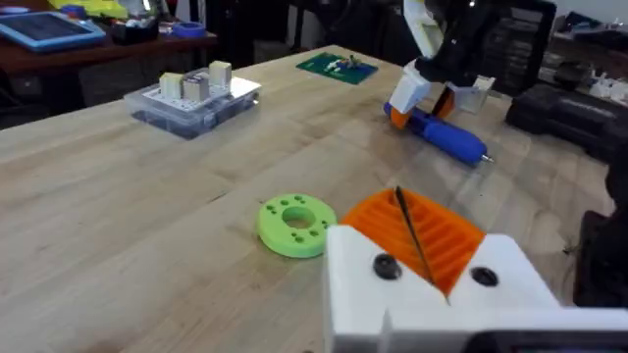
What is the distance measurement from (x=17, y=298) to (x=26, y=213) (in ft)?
0.362

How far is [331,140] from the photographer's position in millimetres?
564

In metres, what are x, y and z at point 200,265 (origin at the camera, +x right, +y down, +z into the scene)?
(-0.106, 0.082, 0.343)

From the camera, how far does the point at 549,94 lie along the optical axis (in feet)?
2.308

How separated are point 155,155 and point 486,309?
18.61 inches

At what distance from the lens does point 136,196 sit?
0.408m

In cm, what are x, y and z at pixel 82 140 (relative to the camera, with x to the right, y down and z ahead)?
(-30.9, -5.3, 48.4)

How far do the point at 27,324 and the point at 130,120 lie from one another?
0.339 m

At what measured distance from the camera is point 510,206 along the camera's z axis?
0.481 m

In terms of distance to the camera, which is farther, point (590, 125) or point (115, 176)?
point (590, 125)

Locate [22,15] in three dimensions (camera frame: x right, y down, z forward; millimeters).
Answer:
(-761, -435, 941)

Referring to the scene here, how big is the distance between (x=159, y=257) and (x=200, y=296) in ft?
0.204

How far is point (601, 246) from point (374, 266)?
0.422 metres

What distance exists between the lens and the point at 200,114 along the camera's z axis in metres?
0.518

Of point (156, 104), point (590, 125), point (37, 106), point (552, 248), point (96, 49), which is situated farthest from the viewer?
point (37, 106)

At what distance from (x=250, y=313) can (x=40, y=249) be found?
209 mm

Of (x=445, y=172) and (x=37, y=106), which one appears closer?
(x=445, y=172)

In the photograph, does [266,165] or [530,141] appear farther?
[530,141]

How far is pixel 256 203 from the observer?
424 millimetres

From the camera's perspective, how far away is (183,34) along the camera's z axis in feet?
3.887

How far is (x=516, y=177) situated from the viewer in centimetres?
54.0

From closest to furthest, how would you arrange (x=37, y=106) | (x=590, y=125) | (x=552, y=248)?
(x=552, y=248) < (x=590, y=125) < (x=37, y=106)

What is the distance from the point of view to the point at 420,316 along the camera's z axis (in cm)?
6.9
